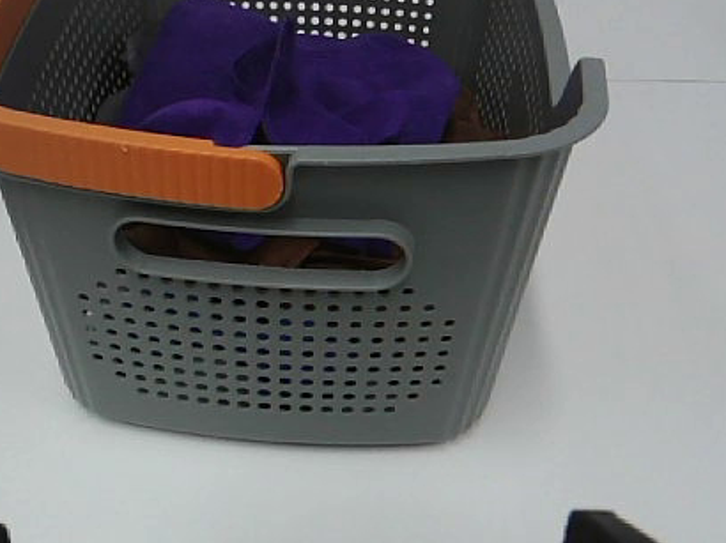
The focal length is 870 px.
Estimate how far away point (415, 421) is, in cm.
44.4
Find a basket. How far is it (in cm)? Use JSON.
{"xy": [204, 347], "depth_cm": 40.9}
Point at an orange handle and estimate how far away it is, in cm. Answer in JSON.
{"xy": [50, 149], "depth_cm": 32.8}
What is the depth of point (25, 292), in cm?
54.3
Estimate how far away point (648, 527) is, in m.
0.432
